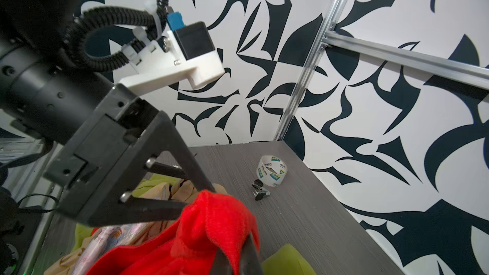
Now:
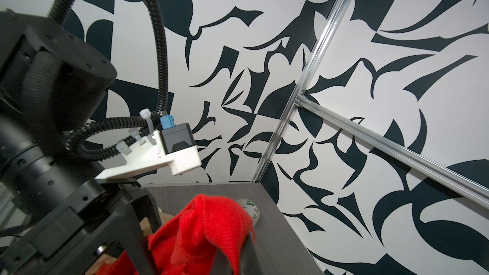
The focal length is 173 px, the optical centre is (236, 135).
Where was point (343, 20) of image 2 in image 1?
out of view
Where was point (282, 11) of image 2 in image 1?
out of view
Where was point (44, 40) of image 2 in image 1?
out of view
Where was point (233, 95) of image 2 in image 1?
[249, 39]
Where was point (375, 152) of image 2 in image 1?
[433, 82]
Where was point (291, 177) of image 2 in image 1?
[319, 130]
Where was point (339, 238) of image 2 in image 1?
[379, 187]
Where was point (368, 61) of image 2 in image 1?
out of view
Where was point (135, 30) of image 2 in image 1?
out of view
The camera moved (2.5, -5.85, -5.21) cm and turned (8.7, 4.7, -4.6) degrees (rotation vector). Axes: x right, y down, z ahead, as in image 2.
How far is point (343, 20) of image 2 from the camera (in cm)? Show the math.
In image 1: out of view, so can't triangulate
Depth by eye ≈ 60.0 cm
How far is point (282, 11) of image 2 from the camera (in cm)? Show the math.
In image 1: out of view, so can't triangulate
Depth by eye ≈ 54.8 cm
